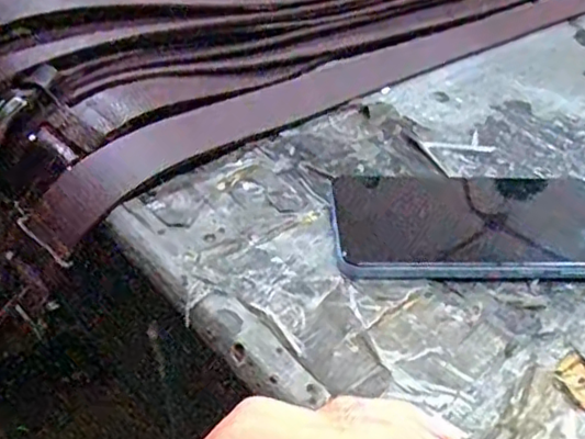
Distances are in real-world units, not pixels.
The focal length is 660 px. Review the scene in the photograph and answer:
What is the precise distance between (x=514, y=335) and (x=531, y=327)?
0.035 feet

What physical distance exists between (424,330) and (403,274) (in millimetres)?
34

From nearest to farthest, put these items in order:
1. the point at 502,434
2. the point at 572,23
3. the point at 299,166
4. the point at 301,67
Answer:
the point at 502,434 → the point at 299,166 → the point at 301,67 → the point at 572,23

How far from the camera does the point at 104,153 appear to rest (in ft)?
1.18

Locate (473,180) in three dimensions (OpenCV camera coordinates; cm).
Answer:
(10.5, -2.3, 37.7)

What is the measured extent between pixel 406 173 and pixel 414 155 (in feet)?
0.07

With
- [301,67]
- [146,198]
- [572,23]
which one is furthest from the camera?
[572,23]

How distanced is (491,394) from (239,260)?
0.13 metres

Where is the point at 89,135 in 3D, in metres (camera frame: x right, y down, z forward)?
(-0.112, -0.046, 0.363)

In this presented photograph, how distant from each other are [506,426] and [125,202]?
211 millimetres

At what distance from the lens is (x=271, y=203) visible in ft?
1.15

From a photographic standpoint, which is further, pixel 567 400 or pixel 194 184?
pixel 194 184

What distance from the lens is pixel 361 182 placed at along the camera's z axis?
35.8cm

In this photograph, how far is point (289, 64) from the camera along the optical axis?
0.47 metres

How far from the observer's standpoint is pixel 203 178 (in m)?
0.36

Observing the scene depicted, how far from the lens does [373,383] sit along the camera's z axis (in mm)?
266

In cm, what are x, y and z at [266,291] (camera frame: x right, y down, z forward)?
(-1.2, 3.3, 29.8)

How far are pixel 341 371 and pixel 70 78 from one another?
0.24m

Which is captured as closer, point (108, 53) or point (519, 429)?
point (519, 429)

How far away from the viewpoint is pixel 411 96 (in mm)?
448

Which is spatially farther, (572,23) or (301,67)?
(572,23)

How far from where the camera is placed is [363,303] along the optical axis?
0.30 metres

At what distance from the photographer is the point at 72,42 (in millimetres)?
411
